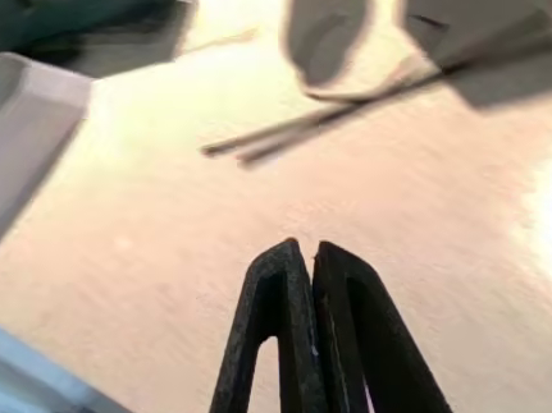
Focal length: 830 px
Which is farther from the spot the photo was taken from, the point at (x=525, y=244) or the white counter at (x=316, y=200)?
The white counter at (x=316, y=200)
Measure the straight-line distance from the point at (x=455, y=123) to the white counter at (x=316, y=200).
95 mm
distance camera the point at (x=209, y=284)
518 mm
